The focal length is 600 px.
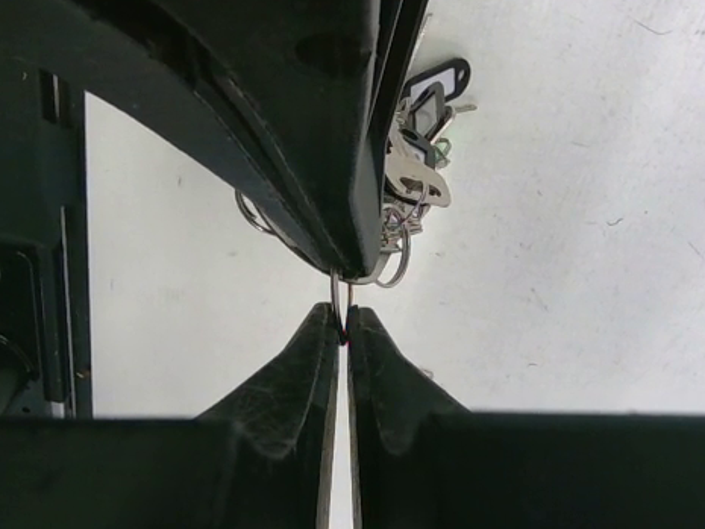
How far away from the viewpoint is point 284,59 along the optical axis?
0.211 feet

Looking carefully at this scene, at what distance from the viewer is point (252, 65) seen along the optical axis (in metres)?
0.066

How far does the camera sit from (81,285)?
0.409 metres

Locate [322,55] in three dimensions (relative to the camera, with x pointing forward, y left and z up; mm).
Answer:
(63, 3, 22)

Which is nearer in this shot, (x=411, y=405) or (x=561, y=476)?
(x=561, y=476)

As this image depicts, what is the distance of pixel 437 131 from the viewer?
12.70 inches

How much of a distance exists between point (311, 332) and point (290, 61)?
6.5 centimetres

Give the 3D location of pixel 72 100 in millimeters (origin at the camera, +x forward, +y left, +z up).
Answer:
(339, 161, 94)

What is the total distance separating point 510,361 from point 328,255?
334 millimetres

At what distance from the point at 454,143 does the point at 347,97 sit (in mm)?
278

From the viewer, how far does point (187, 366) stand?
443 millimetres

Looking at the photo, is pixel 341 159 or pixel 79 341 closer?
pixel 341 159

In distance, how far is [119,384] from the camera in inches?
17.99

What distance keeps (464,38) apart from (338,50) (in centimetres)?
27.0

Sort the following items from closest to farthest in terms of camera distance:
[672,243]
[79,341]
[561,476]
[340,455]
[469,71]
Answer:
[561,476]
[469,71]
[672,243]
[79,341]
[340,455]

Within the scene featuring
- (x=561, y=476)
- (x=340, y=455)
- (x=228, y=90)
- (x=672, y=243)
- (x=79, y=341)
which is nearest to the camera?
(x=561, y=476)

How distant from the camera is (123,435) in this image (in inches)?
1.30

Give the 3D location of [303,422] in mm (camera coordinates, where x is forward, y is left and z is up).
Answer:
(76, 6, -20)

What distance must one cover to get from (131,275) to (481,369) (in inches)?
9.95

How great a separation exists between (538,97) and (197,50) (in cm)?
29.1

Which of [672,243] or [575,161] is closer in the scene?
[575,161]

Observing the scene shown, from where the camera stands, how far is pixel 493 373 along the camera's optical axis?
43.4 cm

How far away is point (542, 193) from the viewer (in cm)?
35.4
